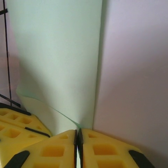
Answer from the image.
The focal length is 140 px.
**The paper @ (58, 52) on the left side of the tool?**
Yes

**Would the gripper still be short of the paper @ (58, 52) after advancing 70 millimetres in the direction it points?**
No

